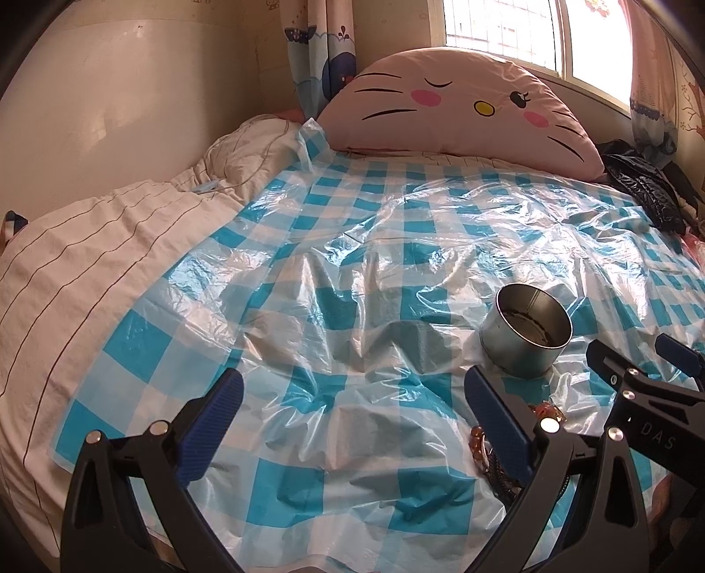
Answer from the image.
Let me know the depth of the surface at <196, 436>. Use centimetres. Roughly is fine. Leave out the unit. 7
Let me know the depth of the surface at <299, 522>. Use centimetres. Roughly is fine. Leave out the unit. 14
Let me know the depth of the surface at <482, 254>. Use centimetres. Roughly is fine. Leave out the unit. 37
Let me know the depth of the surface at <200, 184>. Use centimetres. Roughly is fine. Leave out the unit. 60
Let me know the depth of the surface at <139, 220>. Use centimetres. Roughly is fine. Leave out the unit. 29
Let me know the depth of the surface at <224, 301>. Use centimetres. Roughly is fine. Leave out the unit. 29
